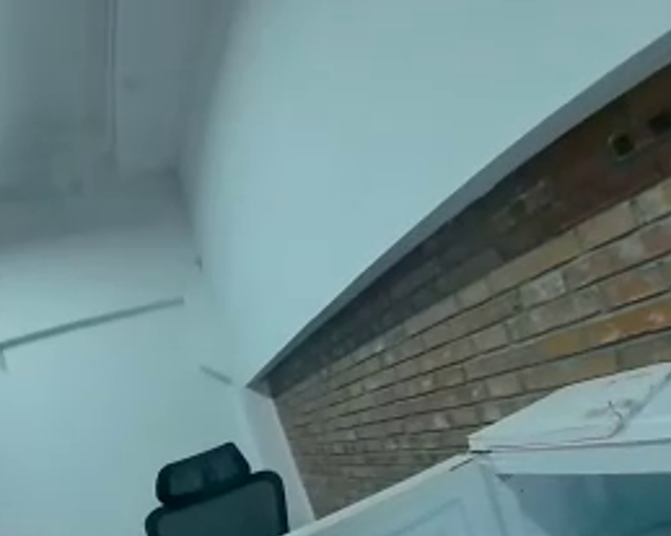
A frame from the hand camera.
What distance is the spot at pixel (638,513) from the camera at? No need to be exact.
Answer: The distance from the camera to the spot at pixel (638,513) comes out to 41 centimeters.
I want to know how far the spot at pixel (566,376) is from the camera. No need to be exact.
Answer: The camera is separated from the spot at pixel (566,376) by 71 centimeters.
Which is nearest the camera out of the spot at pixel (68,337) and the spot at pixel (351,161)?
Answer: Of the spot at pixel (68,337) and the spot at pixel (351,161), the one in front from the camera's view is the spot at pixel (351,161).
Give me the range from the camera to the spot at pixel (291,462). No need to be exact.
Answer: From the look of it, the spot at pixel (291,462) is 252 centimeters from the camera.
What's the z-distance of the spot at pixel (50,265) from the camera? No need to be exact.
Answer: Looking through the camera, the spot at pixel (50,265) is about 257 centimeters away.
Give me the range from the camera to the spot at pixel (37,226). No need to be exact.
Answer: In camera coordinates, the spot at pixel (37,226) has a depth of 264 centimeters.
